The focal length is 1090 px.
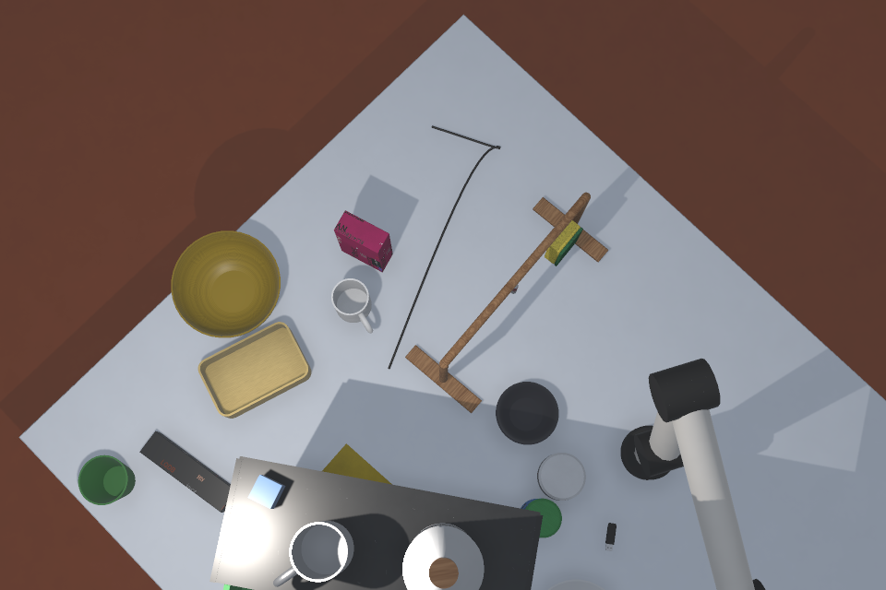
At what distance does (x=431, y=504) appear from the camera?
141.1 centimetres

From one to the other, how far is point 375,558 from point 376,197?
2.804 ft

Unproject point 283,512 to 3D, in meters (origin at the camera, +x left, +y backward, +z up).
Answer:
(0.206, -1.408, -0.282)

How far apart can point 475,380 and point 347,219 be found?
384 mm

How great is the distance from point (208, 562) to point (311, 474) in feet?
2.068

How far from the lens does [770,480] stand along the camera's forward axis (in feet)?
6.476

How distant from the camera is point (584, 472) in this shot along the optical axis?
1943 millimetres

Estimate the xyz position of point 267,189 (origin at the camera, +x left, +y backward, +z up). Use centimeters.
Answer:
(44.5, -275.3, 26.8)

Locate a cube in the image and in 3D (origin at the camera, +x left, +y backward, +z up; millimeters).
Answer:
[266, 491], at (225, -1381, -250)

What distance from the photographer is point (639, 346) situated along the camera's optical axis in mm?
2020

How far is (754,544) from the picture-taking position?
6.406 feet

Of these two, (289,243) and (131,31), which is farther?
(131,31)

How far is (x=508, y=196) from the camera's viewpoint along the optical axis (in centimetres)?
207.3

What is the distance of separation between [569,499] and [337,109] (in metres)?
1.302

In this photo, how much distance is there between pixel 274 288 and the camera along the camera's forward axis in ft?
6.564

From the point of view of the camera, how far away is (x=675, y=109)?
279.8 cm

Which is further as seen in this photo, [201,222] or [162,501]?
[201,222]

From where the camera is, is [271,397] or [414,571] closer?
[414,571]

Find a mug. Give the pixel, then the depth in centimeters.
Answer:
(318,552), 139.5 centimeters
